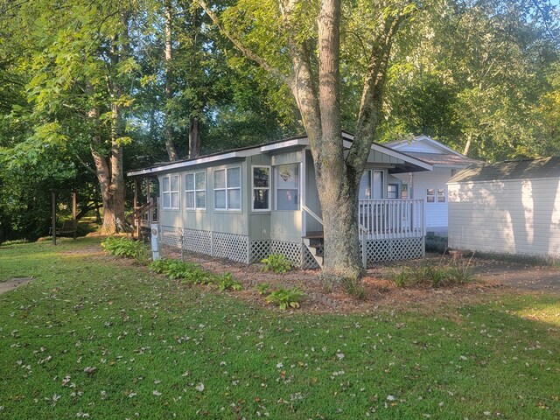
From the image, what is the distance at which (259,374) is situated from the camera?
14.1ft

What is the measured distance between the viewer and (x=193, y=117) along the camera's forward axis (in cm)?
1959

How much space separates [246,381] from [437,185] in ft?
57.0

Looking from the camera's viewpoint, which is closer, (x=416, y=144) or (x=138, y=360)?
(x=138, y=360)

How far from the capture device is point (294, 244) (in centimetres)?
1132

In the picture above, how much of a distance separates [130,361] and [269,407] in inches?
69.7

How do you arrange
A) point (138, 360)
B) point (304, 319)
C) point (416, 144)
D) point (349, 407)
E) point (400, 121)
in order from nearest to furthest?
point (349, 407) < point (138, 360) < point (304, 319) < point (416, 144) < point (400, 121)

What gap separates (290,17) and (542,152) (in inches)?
1067

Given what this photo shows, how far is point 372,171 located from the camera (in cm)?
1352

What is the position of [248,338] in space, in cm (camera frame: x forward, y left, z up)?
(540, 39, -158)

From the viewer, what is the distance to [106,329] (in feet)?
18.8

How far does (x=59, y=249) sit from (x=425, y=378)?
14590 mm

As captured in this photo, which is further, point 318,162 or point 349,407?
point 318,162

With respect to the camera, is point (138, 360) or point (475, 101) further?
point (475, 101)

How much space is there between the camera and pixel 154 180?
25891 millimetres

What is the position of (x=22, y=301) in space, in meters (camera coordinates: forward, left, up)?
(7.37, 4.34, -1.54)

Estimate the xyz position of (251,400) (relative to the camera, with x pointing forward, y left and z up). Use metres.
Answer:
(3.76, 0.24, -1.63)

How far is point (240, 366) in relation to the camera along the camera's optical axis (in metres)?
4.51

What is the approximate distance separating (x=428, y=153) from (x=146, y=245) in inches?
537

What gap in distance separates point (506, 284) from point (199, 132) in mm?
16394

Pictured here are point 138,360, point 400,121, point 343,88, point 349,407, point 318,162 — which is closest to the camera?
point 349,407

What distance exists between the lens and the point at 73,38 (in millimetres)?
7625

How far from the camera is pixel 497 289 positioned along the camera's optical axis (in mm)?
8359
